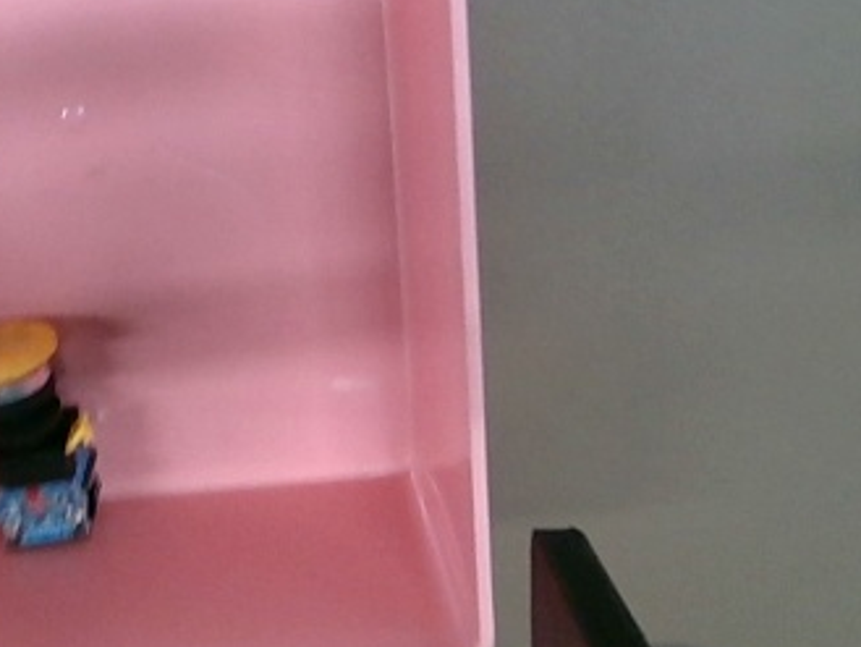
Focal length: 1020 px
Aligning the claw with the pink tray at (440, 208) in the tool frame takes five centimetres to the right and four centimetres up.
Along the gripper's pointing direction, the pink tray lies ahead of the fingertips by thirteen centimetres.
